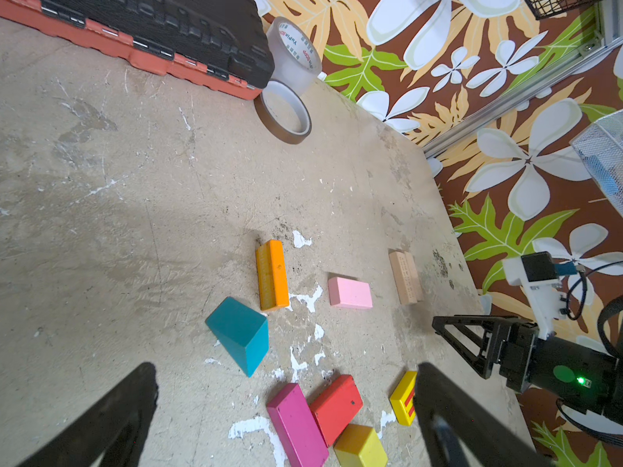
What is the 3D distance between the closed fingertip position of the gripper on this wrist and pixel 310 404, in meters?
0.181

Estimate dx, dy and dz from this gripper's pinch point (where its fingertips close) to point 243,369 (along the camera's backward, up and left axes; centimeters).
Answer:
(-11.4, -5.3, 4.5)

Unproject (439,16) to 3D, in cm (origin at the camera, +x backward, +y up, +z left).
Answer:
(-49.6, 36.7, -22.8)

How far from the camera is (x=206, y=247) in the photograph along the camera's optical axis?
8.90 inches

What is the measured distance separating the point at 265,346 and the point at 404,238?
0.360 metres

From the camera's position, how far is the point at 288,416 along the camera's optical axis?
0.211 meters

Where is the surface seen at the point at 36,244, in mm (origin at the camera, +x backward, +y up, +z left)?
(-148, -6, 173)

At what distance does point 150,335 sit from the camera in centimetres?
17.5

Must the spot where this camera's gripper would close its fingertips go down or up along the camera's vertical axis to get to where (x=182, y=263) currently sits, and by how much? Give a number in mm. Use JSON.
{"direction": "up", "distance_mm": 27}

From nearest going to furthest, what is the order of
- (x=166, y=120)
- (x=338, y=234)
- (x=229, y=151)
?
(x=166, y=120)
(x=229, y=151)
(x=338, y=234)

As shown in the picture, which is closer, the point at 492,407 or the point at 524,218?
the point at 492,407

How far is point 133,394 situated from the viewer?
7.5cm

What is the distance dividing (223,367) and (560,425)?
2.476 ft

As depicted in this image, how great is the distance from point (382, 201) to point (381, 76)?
0.912 ft

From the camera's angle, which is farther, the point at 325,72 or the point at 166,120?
the point at 325,72

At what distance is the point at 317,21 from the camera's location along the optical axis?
452 millimetres

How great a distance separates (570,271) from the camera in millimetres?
326

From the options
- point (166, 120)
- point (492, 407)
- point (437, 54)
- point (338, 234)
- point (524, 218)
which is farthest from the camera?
point (524, 218)

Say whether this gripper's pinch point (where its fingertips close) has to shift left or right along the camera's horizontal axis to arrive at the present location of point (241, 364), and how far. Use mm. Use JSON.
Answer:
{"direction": "left", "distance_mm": 47}

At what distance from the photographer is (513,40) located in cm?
57.5

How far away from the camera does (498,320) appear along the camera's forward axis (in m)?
0.324

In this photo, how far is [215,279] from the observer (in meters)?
0.222

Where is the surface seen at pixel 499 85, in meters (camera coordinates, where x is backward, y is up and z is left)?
(-0.682, 0.337, -0.452)

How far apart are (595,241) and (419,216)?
0.349 meters

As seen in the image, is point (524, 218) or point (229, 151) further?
point (524, 218)

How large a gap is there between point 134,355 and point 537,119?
2.979ft

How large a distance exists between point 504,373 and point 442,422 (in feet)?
1.007
